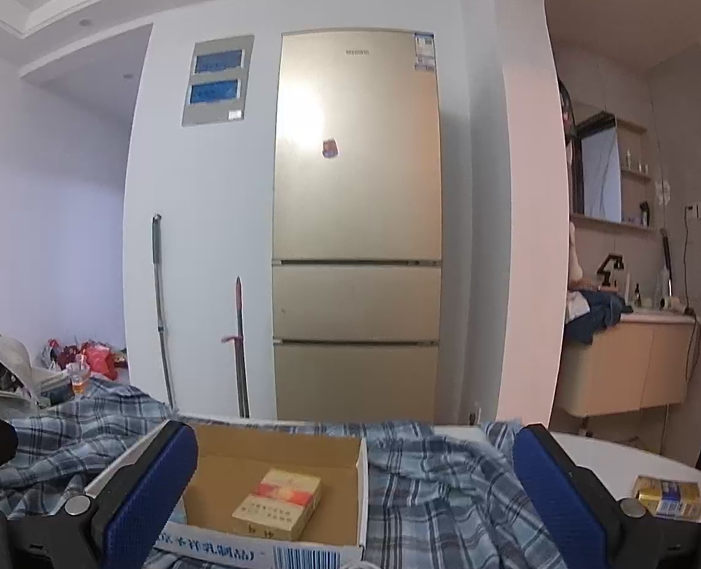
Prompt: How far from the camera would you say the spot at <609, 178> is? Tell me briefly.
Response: 160.9 cm from the camera.

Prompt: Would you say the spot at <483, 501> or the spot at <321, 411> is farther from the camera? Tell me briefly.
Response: Farther: the spot at <321, 411>

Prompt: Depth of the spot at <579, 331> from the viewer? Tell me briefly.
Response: It's 119.6 cm away.

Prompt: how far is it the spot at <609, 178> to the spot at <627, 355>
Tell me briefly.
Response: ~99.4 cm

